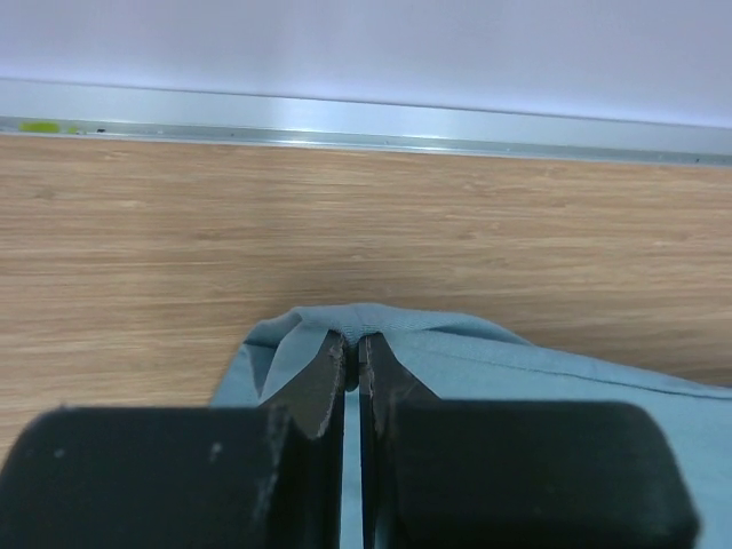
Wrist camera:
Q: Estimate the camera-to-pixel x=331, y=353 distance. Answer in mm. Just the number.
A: 115
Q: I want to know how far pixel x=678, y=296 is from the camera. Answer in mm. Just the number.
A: 303
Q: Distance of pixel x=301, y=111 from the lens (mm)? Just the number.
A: 260
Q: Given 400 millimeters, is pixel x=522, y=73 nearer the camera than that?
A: Yes
